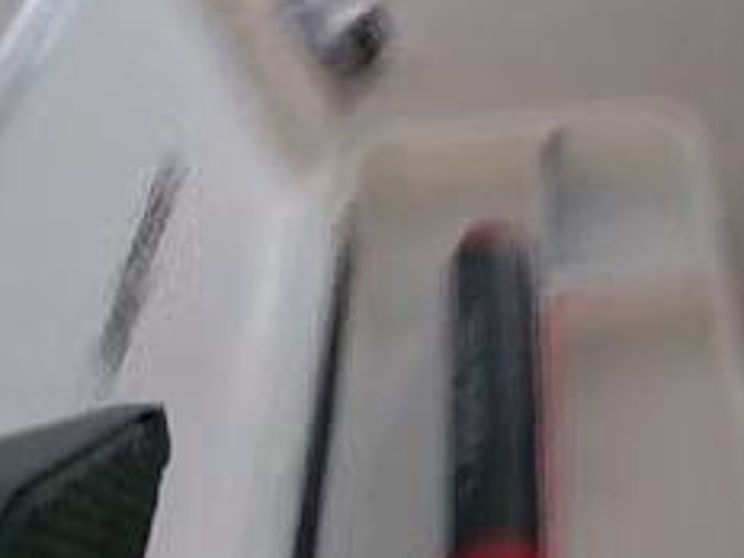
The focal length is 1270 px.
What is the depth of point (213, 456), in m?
0.256
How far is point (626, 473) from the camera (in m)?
0.239
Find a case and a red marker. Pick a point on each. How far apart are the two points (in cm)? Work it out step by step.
Case: pixel (149, 177), depth ≈ 25.1 cm
Red marker: pixel (492, 556), depth ≈ 22.1 cm
Gap in the image plane ≈ 9.9 cm
Depth gap = 25.1 − 22.1 = 3.0 cm
Distance = √(gap in the image plane² + depth gap²) = √(9.9² + 3.0²) = 10.3 cm
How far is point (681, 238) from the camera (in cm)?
28.8
